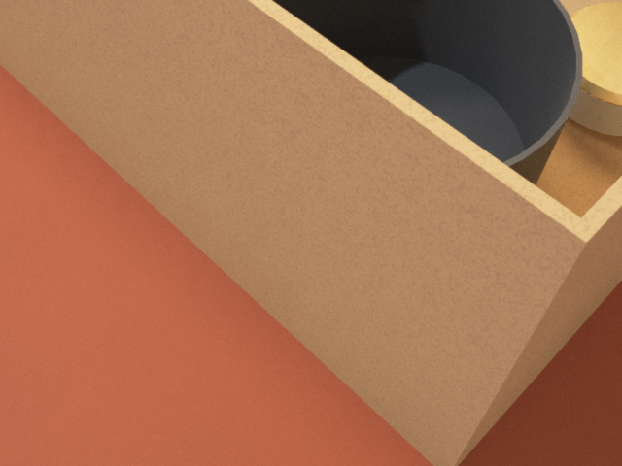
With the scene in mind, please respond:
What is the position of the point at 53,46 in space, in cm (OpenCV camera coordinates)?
(-12.9, -9.4, 38.2)

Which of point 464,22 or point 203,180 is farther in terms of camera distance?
point 464,22

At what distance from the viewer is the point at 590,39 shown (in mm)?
454

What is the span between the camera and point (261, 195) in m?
0.302

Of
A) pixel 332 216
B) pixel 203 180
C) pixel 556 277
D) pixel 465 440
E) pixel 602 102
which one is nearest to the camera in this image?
pixel 556 277

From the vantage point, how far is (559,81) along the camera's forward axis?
1.282 ft

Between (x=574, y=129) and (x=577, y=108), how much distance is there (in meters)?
0.016

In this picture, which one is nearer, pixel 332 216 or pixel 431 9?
pixel 332 216

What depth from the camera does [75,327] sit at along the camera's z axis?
40.2 cm

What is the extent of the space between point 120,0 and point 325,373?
20.5cm

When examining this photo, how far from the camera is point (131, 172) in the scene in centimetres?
42.9

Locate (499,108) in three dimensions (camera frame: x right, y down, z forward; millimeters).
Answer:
(115, -77, 467)

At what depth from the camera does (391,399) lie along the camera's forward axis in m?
0.347

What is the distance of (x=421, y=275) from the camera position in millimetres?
243

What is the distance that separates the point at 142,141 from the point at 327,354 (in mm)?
139

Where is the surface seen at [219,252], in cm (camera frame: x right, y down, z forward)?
(-4.8, 1.0, 40.2)

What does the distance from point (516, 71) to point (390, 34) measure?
0.083m

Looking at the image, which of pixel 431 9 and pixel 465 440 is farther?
pixel 431 9

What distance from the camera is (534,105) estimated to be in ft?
1.410

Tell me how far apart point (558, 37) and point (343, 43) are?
13.7cm

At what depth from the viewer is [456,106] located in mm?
469

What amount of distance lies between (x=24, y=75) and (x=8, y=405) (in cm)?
20.5

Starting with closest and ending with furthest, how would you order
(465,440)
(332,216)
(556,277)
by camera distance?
(556,277) → (332,216) → (465,440)
